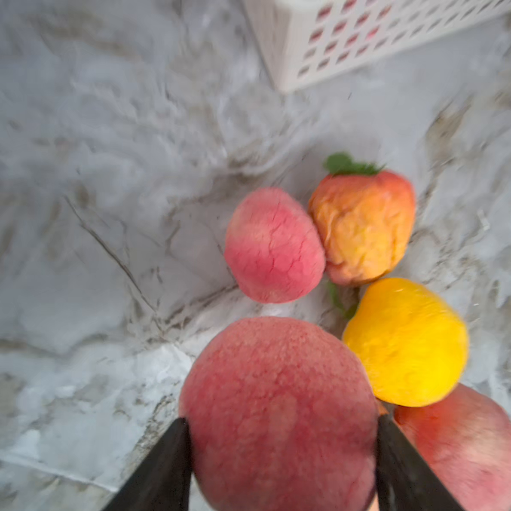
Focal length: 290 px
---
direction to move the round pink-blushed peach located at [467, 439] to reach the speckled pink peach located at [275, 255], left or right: left
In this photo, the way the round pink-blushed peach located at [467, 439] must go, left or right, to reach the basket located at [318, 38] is left.
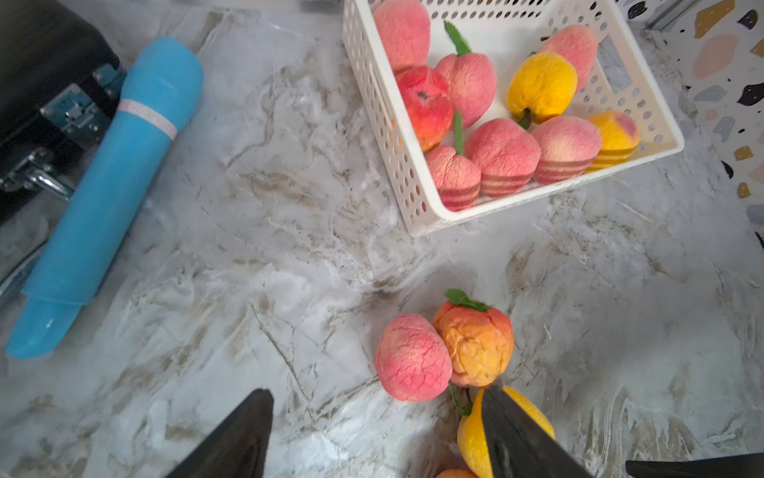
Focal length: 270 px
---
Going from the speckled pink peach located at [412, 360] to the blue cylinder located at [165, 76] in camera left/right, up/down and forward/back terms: 18.7cm to the left, 19.8cm up and 1.4cm forward.
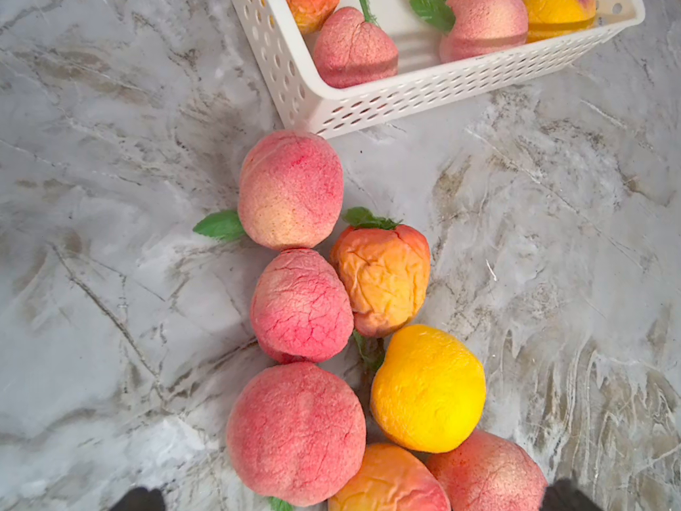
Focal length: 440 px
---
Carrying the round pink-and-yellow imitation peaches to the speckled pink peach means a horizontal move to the right in the frame.
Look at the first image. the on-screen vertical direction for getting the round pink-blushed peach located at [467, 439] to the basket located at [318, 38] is up
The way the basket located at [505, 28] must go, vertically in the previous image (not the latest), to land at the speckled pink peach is down.
